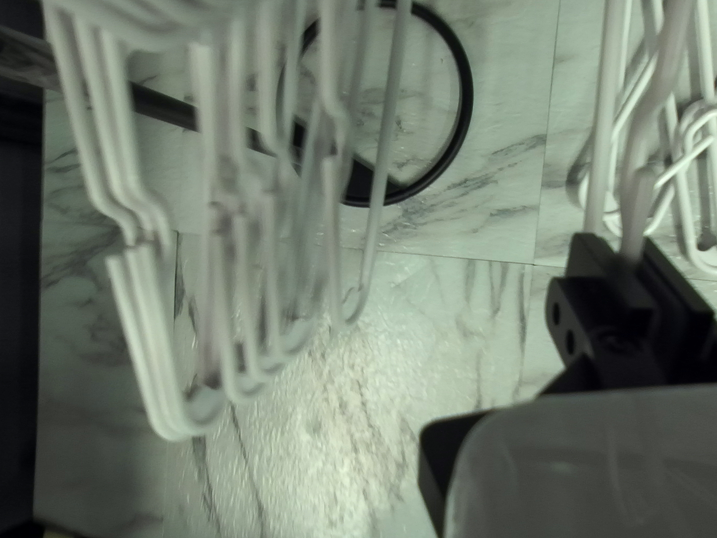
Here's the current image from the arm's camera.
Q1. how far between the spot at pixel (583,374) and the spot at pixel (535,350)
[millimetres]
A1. around 295 mm

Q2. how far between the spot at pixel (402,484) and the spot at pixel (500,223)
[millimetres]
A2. around 221 mm

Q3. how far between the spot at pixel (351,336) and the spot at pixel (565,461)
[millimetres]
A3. around 376 mm

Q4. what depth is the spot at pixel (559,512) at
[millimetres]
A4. around 67 mm

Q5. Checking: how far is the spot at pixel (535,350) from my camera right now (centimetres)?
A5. around 39.2 cm

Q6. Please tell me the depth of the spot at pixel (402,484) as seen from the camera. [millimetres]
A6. around 433 mm

